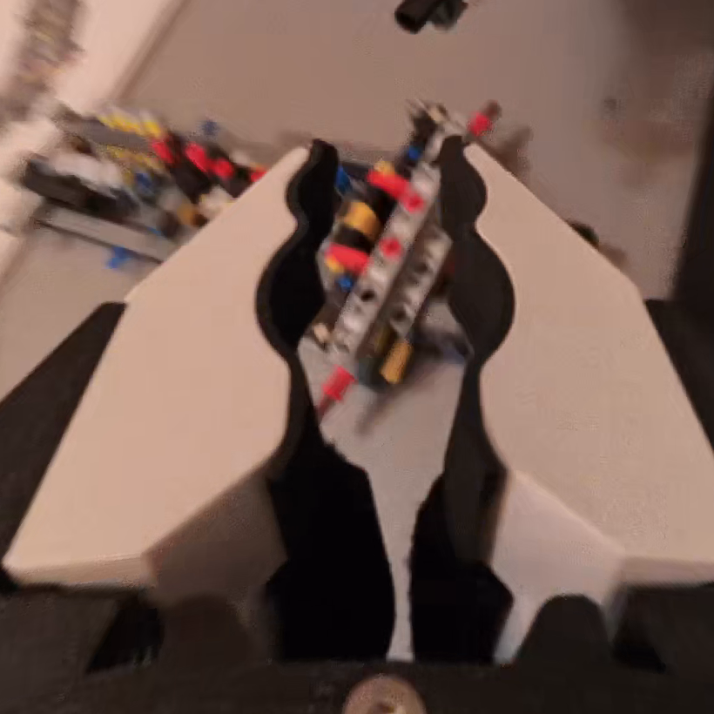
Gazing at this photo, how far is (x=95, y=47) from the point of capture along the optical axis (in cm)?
33.6

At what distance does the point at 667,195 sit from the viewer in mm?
205

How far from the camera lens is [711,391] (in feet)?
0.268

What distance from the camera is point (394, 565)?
0.637ft

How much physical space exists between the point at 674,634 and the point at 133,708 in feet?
0.141

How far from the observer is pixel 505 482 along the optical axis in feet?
0.242

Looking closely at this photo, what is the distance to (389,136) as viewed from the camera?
252 millimetres

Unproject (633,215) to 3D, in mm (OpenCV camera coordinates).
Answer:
(85, -45, 206)

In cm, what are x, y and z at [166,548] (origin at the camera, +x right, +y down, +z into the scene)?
(-1.7, 1.7, 7.0)

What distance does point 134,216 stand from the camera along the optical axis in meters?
0.259

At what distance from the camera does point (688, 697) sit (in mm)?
55

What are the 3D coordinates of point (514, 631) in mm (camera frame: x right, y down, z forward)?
(37, 62, 176)

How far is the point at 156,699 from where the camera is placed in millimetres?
57
